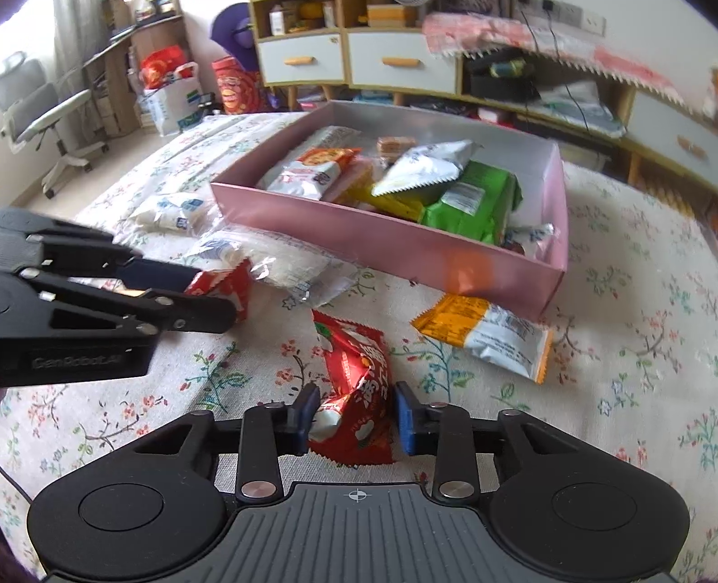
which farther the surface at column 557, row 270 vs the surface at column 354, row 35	The surface at column 354, row 35.
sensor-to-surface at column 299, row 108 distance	48.2 in.
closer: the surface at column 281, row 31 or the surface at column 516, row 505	The surface at column 516, row 505.
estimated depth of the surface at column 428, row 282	8.2 in.
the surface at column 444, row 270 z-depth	7.6 in.
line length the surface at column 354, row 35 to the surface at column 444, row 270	41.9 in.
